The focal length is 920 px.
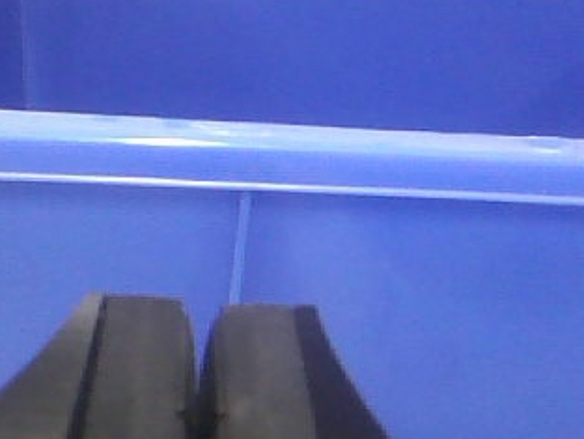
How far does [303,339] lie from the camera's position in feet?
0.357

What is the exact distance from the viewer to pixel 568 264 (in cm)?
29.7

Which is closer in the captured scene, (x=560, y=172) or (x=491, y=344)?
(x=560, y=172)

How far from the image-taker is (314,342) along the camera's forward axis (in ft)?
0.355

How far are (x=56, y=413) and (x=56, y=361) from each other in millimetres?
12

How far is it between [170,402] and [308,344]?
1.9 centimetres

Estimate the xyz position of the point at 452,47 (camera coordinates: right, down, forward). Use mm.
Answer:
(103, -111, 606)

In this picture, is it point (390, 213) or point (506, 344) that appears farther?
point (506, 344)

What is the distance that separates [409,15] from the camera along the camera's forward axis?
593 millimetres

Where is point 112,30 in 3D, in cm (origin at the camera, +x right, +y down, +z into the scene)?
(-11.4, -12.1, 57.7)

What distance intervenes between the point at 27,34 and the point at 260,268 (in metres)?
0.355

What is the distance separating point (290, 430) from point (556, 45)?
56.4 centimetres

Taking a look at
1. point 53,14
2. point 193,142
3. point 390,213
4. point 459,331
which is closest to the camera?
point 193,142

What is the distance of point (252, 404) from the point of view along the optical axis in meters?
0.095

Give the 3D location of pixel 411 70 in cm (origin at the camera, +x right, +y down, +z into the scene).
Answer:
(7.7, -9.7, 60.9)

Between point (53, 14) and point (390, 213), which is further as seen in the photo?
point (53, 14)

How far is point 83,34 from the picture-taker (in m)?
0.576

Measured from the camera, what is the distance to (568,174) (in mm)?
272

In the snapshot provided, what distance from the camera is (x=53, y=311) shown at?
288 mm

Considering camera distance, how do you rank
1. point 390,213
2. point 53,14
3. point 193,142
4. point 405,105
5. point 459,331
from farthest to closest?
point 405,105, point 53,14, point 459,331, point 390,213, point 193,142

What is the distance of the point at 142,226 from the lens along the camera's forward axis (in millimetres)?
273

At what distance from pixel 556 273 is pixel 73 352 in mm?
225

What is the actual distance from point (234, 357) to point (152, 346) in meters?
0.010
